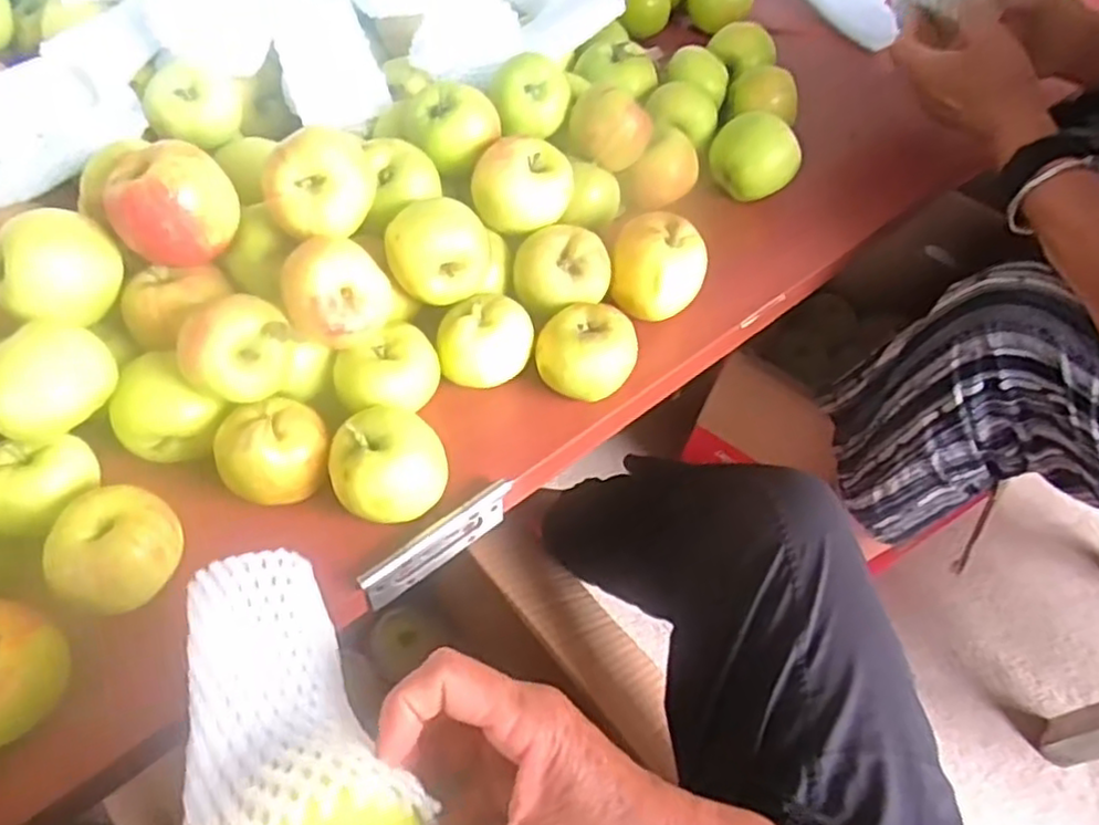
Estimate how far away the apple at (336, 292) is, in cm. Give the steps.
Edge pixels: (280, 292), (393, 292)
True size ≈ 6.4 cm
Size in pixels = 393 − 280 = 113 px
Focal length ≈ 750 px
Depth = focal length × true size ÷ size in pixels = 750 × 6.4 ÷ 113 = 42.5 cm
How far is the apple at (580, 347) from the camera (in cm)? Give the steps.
Edge pixels: (534, 353), (638, 353)
True size ≈ 6.9 cm
Size in pixels = 638 − 534 = 104 px
Depth = focal length × true size ÷ size in pixels = 750 × 6.9 ÷ 104 = 49.8 cm
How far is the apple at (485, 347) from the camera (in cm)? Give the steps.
Edge pixels: (436, 341), (534, 341)
True size ≈ 6.3 cm
Size in pixels = 534 − 436 = 98 px
Depth = focal length × true size ÷ size in pixels = 750 × 6.3 ÷ 98 = 48.2 cm
